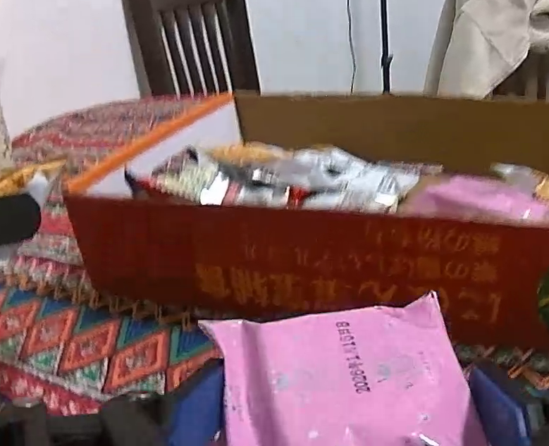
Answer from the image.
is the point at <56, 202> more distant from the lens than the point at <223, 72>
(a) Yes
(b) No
b
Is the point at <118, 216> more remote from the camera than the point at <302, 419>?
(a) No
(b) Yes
b
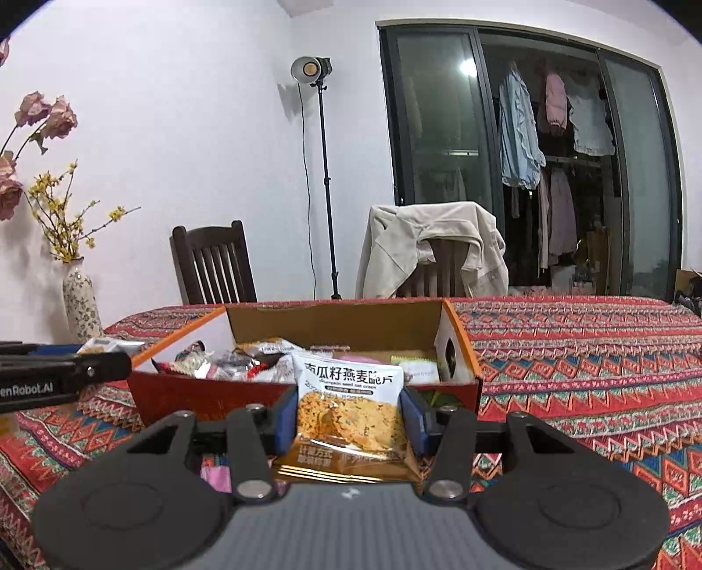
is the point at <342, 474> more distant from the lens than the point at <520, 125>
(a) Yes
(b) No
b
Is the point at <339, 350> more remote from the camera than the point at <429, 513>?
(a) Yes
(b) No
a
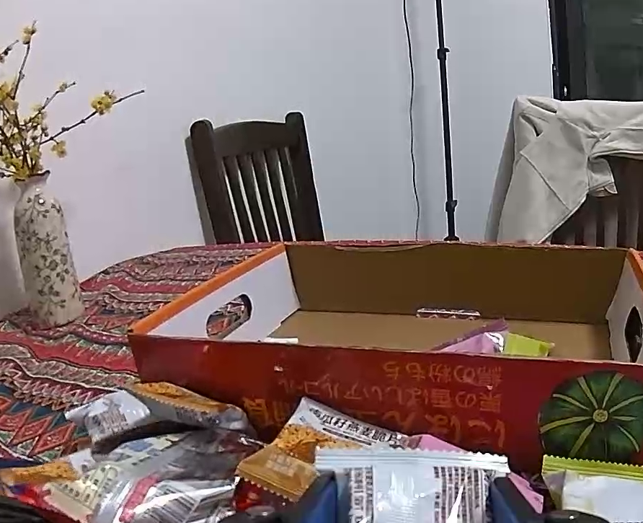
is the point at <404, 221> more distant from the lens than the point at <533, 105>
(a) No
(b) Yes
b
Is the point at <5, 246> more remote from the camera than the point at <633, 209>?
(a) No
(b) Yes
a
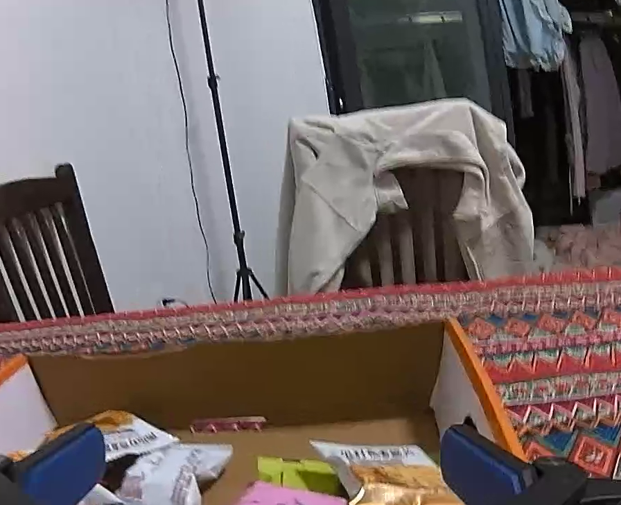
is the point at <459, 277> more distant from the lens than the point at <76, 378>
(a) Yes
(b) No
a
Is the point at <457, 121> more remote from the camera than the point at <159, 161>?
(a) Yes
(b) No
b
